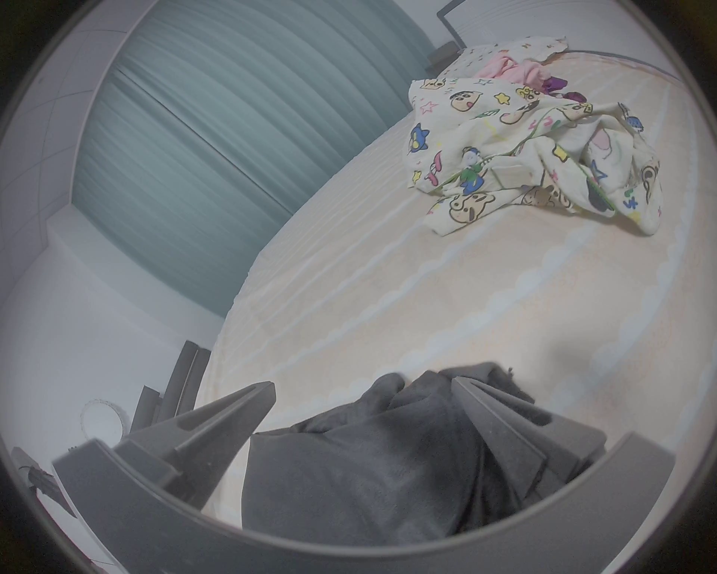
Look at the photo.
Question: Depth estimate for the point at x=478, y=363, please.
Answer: Roughly 4.5 in.

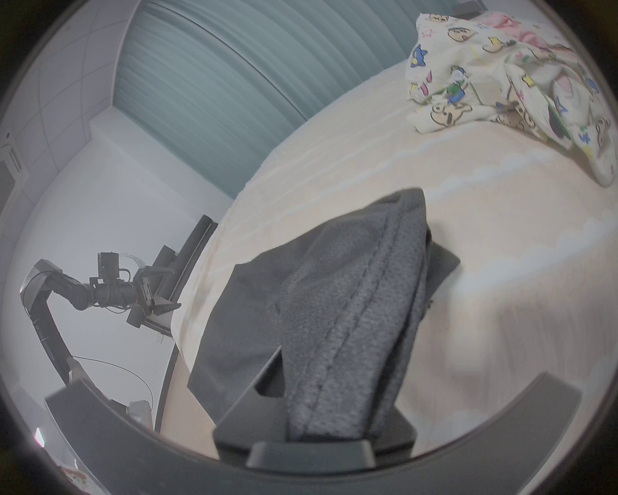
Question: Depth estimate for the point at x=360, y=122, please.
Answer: Roughly 11.9 in.

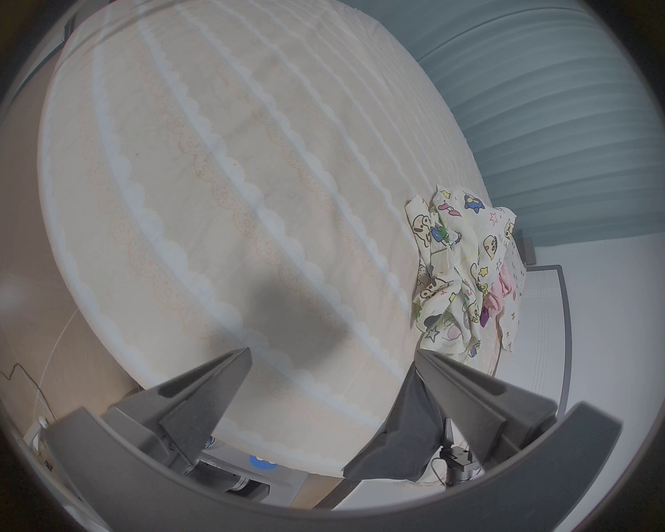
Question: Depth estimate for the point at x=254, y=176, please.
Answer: Roughly 5.4 in.

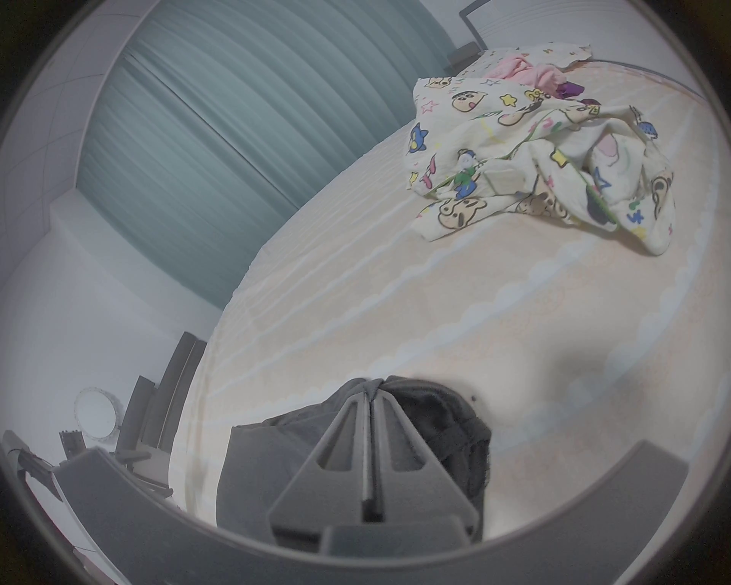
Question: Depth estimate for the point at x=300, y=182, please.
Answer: Roughly 51.7 in.

